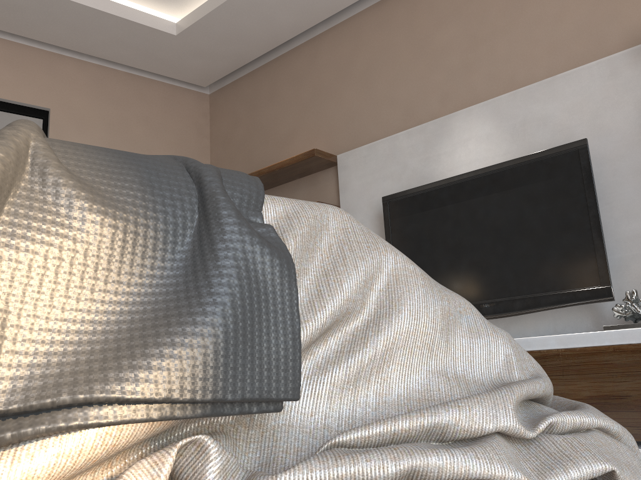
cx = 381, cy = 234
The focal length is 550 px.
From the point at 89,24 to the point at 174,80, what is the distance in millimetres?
857

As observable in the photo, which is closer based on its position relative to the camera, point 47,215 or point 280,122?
point 47,215

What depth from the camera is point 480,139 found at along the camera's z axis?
2.81 m

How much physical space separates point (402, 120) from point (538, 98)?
83cm

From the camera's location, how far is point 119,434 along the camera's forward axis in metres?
0.37

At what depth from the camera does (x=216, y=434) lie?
18.4 inches

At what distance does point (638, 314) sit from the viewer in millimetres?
1961

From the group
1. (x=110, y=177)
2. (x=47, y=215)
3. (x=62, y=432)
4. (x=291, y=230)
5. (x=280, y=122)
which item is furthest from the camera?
(x=280, y=122)

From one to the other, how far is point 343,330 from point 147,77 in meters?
4.09

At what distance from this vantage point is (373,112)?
3.33 metres

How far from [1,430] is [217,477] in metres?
0.15

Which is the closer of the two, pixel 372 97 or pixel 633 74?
pixel 633 74

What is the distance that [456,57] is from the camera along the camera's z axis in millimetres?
3009

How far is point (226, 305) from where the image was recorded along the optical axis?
45 centimetres

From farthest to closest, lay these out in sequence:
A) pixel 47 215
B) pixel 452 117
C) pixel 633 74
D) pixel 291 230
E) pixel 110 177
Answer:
pixel 452 117, pixel 633 74, pixel 291 230, pixel 110 177, pixel 47 215

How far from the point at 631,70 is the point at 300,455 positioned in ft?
7.91

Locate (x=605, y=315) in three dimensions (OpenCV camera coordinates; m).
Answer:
(0.95, 0.35, 2.34)

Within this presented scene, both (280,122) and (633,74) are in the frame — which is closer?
(633,74)

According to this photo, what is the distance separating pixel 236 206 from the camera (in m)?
0.54

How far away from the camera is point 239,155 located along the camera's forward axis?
4070 mm

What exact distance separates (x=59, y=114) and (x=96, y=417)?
12.8ft

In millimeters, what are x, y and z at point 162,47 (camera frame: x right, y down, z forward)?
(-1472, -1265, 3711)

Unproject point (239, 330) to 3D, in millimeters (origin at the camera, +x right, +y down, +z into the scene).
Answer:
(-115, 78, 445)
